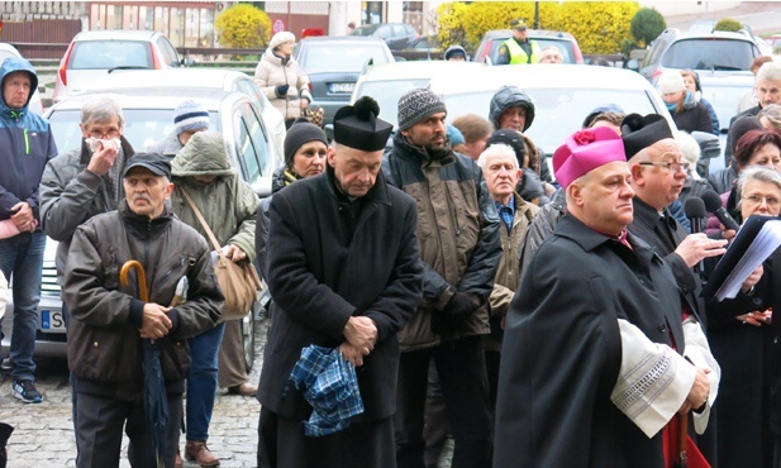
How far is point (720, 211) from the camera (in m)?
7.105
